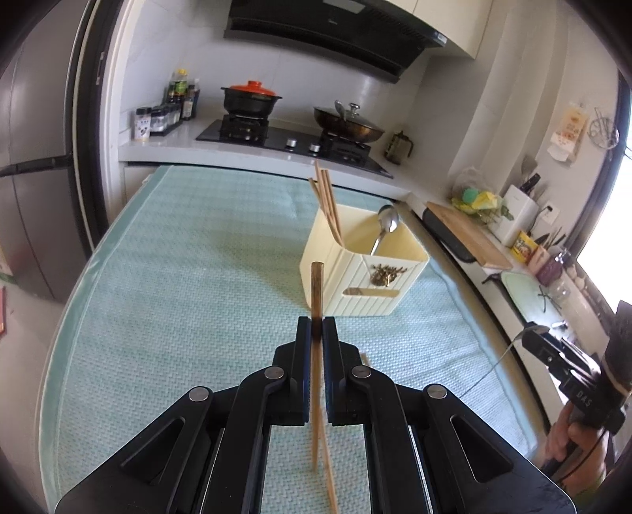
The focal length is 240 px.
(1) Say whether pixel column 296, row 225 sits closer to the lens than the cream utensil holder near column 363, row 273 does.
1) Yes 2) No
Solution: 2
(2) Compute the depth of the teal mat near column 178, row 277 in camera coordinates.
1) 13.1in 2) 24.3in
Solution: 1
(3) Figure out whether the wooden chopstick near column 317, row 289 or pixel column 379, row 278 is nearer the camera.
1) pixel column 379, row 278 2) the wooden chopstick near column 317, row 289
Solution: 2
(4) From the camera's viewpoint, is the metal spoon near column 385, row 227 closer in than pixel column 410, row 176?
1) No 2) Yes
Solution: 2
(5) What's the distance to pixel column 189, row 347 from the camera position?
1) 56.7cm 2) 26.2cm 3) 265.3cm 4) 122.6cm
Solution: 2
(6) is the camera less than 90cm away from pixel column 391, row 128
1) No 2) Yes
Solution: 1
